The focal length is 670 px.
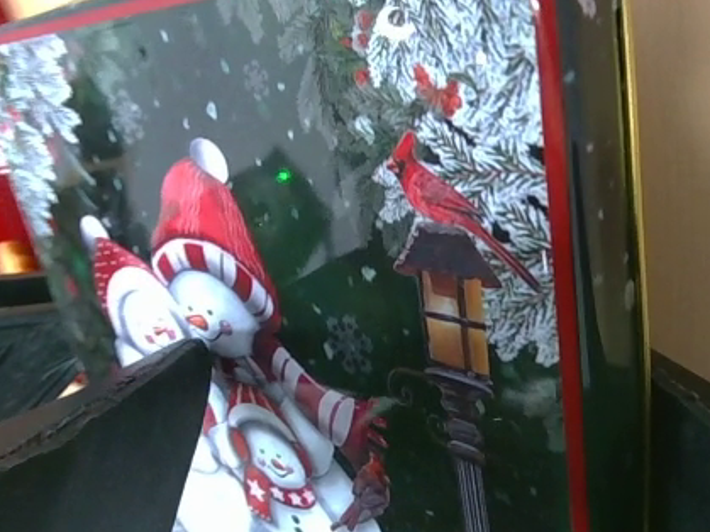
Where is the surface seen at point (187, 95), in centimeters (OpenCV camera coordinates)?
(-3.0, -3.1, 12.4)

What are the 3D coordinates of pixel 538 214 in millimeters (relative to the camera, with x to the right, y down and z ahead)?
(23, -7, 83)

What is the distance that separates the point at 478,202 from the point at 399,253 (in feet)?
0.059

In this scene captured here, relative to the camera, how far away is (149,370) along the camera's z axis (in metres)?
0.125

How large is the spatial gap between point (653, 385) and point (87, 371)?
0.538 feet

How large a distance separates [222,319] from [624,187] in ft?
0.291

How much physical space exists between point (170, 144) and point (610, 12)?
8.6cm

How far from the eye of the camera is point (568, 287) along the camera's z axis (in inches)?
3.33

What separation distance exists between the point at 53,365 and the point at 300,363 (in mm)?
148

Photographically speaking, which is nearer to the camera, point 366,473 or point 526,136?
point 526,136

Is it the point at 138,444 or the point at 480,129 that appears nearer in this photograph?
the point at 480,129

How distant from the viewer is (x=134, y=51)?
0.129 meters

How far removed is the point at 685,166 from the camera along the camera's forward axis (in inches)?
4.77

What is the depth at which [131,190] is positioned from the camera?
15.0 centimetres

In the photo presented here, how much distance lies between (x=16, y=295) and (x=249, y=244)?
184mm

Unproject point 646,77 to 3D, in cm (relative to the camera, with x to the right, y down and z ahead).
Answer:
(5.5, -3.6, 12.1)

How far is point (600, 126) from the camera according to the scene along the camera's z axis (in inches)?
3.11

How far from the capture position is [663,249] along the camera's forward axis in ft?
0.427

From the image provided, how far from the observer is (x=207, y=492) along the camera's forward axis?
0.589 ft

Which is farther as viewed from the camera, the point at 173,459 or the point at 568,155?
the point at 173,459

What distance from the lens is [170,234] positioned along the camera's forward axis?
0.145m

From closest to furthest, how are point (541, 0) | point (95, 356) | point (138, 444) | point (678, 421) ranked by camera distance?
point (541, 0) < point (678, 421) < point (138, 444) < point (95, 356)

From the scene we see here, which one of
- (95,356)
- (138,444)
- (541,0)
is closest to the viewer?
(541,0)
